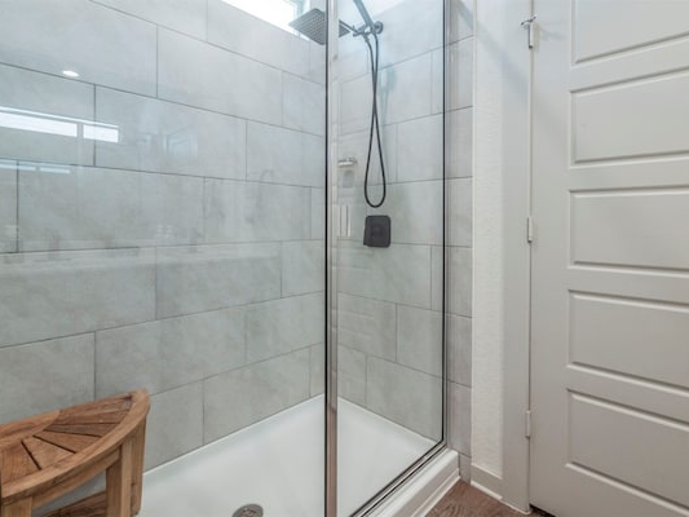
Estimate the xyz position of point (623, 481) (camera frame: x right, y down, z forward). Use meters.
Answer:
(0.95, 0.75, 1.19)

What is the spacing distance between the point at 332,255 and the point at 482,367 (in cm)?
79

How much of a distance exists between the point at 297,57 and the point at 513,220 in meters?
1.31

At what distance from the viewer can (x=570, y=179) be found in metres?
1.26

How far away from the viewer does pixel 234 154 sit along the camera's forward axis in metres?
1.67

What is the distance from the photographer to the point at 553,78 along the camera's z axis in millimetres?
1282

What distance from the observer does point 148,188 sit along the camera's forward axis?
1435mm

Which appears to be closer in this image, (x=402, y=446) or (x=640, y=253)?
(x=640, y=253)

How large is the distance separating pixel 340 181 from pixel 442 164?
0.52 metres

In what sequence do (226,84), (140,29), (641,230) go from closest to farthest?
1. (641,230)
2. (140,29)
3. (226,84)

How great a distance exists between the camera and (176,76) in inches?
58.1

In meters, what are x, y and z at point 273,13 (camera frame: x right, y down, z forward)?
(-0.33, -1.15, 1.74)

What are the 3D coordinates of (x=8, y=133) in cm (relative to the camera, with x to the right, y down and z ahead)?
(-101, -38, 116)

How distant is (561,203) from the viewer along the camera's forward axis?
4.20 feet

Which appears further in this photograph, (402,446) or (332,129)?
(402,446)

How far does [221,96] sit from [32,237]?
2.87ft

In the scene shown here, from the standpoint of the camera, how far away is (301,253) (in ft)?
6.40

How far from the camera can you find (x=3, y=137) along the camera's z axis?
3.77 feet

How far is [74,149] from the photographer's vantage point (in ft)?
4.16

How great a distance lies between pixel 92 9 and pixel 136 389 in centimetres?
134

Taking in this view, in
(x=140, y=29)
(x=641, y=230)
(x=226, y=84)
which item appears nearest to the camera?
(x=641, y=230)

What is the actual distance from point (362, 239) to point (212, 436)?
1.10 metres
